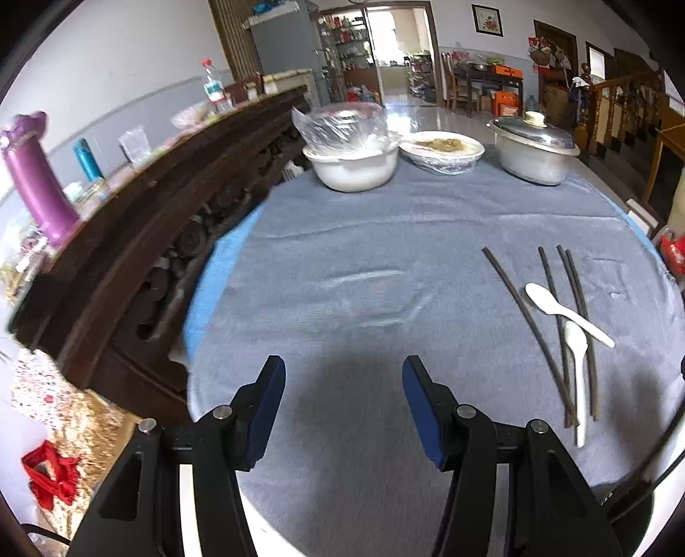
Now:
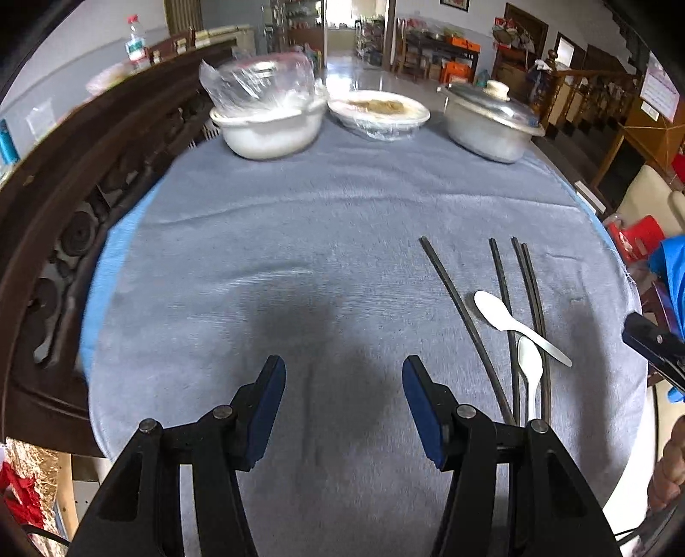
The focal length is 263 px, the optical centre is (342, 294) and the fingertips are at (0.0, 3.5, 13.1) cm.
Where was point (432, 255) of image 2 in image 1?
[492, 260]
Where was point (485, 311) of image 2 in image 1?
[535, 299]
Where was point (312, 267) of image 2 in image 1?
[401, 269]
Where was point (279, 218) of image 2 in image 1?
[371, 235]
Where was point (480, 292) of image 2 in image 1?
[530, 284]
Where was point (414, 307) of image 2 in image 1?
[480, 297]
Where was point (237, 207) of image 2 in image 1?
[336, 227]
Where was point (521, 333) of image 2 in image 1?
[567, 318]
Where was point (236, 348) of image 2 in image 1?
[342, 327]
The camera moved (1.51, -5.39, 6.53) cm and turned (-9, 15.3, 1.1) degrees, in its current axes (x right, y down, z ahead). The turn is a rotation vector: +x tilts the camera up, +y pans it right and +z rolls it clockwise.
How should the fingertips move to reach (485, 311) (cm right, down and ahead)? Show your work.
Same point in image 1: (535, 299)
Lens distortion: large, but it mostly cancels out here
Without the rotation = (535, 299) rotated by (9, -15.3, -1.1) degrees = (444, 257)
Shift in y = 257 - 311 = -54 px
Pixels from centre = 257 - 294 = -37 px
Depth = (focal length * move down - pixels from centre * move ahead) / shift = (263 * (-5.39) - (-37) * 6.53) / (-54) = (-1417.57 - (-241.61)) / (-54) = -1175.96 / (-54) = 21.8 cm
Right of the camera ≈ 13.3 cm
Down from the camera ≈ 1.6 cm
From the fingertips = (right, down, depth) - fingertips = (13.3, 1.6, 21.8) - (0.0, 3.5, 13.1) = (13.3, -1.9, 8.7) cm
Would the fingertips close on that exact spot? no
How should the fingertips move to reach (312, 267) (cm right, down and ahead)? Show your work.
Same point in image 1: (401, 269)
Lens distortion: small
Without the rotation = (401, 269) rotated by (9, -15.3, -1.1) degrees = (329, 227)
Shift in y = 227 - 267 = -40 px
Pixels from centre = 227 - 294 = -67 px
Depth = (focal length * move down - pixels from centre * move ahead) / shift = (263 * (-5.39) - (-67) * 6.53) / (-40) = (-1417.57 - (-437.51)) / (-40) = -980.06 / (-40) = 24.5 cm
Right of the camera = (x - centre x) * depth / focal length = (312 - 342) * 24.5 / 263 = -2.8 cm
Down from the camera = (y - centre y) * depth / focal length = (267 - 294) * 24.5 / 263 = -2.5 cm
From the fingertips = (right, down, depth) - fingertips = (-2.8, -2.5, 24.5) - (0.0, 3.5, 13.1) = (-2.8, -6.0, 11.4) cm
Would the fingertips close on that exact spot? no
